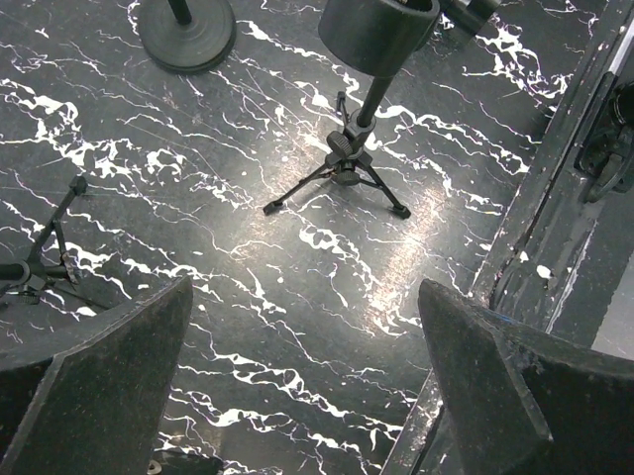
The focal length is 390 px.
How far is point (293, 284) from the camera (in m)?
0.432
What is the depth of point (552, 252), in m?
0.453
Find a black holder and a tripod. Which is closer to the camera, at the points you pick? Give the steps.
Black holder: pixel (188, 39), depth ≈ 43.0 cm
Tripod: pixel (353, 142), depth ≈ 29.3 cm
Depths: 29.3 < 43.0
Closer to the camera: tripod
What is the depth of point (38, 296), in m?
0.350
